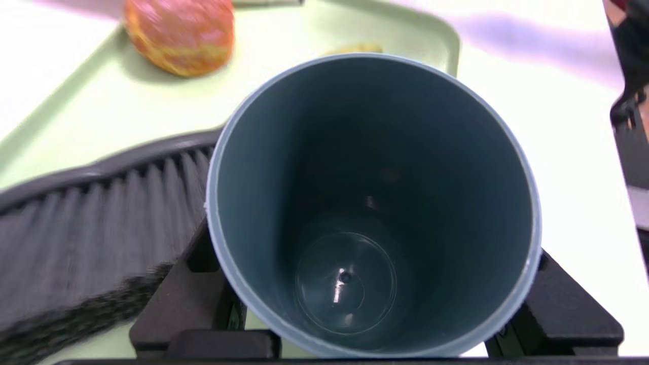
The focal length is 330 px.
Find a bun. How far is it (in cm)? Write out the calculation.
Pixel: (181, 35)
Opposite edges: (130, 38), (234, 38)
Apparent size = 234 - 130 = 104 px
True size ≈ 7.0 cm
Depth = focal length * true size / apparent size = 330 * 7.0 / 104 = 22.2 cm
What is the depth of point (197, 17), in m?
0.214
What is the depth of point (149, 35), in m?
0.214
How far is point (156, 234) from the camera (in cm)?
14.1
